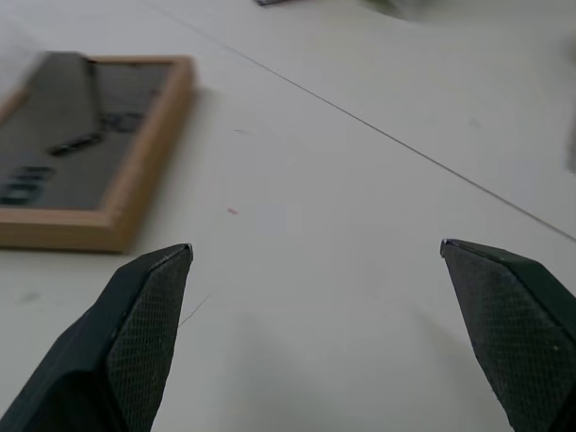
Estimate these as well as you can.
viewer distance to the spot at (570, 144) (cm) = 21.3
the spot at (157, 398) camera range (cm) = 7.5
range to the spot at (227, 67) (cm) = 29.5
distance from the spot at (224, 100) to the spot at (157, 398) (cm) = 22.3
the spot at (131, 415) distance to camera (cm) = 6.2
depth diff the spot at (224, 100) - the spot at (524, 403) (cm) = 19.4
